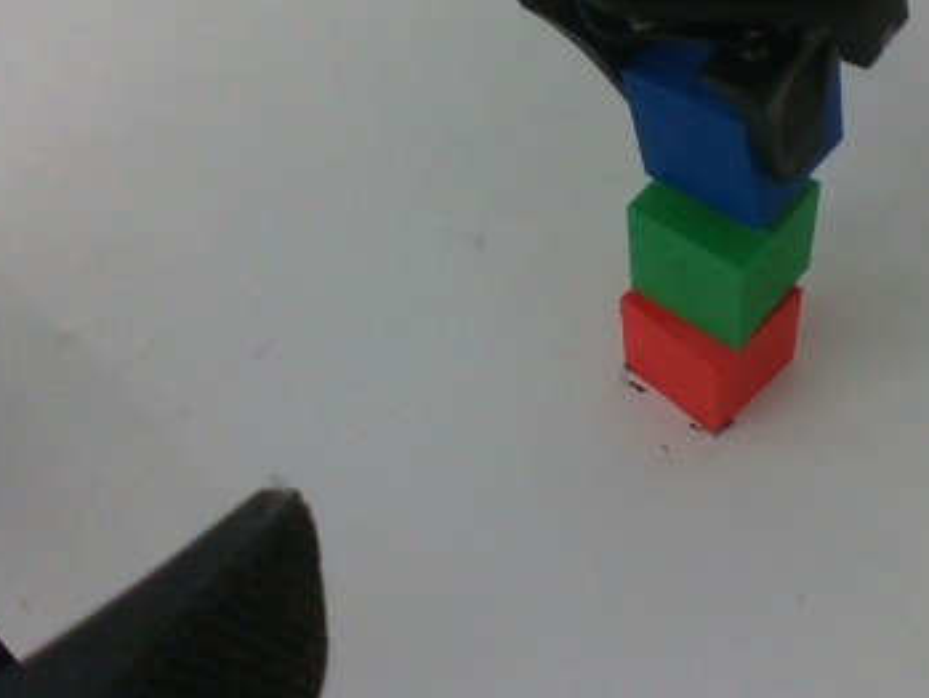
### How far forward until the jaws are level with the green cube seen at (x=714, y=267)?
11 inches

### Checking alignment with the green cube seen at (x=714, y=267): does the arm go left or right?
Right

